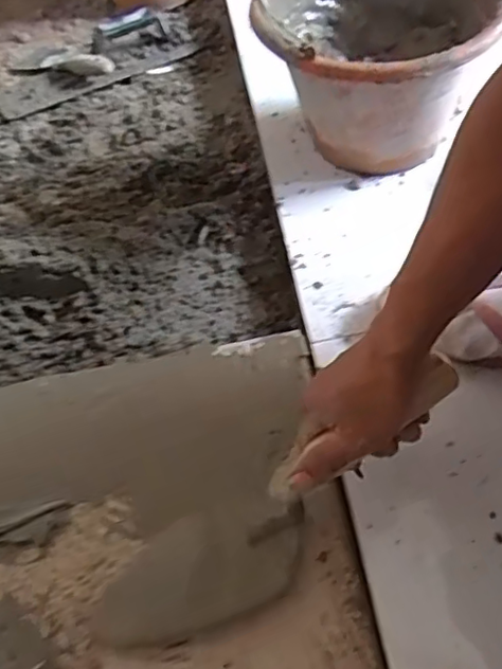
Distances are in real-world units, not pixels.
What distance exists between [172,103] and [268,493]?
25.23 inches

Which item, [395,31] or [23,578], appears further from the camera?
[395,31]

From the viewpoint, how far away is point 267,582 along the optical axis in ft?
1.505

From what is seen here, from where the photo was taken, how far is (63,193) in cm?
84.3

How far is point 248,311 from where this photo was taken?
2.160 feet

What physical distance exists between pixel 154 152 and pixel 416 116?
1.221 ft

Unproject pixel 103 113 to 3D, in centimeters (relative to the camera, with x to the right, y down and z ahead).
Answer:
(-20.8, -31.7, 94.3)

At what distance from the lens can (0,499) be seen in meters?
0.530

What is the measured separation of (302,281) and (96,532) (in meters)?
0.292

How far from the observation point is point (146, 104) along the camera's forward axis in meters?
0.945

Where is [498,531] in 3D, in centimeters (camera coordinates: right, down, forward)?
(18.3, 14.6, 46.2)

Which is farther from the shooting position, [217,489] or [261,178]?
[261,178]

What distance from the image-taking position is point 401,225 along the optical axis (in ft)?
2.157

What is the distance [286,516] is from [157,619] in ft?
0.369

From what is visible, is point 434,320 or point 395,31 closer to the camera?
point 434,320

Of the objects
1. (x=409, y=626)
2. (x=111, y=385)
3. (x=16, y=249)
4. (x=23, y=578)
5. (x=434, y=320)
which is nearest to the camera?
(x=434, y=320)

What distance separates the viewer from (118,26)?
97.2 cm

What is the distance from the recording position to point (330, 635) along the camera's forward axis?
43.9 cm

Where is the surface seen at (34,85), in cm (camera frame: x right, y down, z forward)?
(-31.7, -37.1, 98.7)

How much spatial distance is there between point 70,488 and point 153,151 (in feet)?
1.615

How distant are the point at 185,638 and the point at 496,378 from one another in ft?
1.044

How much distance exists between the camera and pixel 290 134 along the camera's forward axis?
776 millimetres

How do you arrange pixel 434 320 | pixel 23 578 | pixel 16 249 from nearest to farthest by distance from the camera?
pixel 434 320
pixel 23 578
pixel 16 249
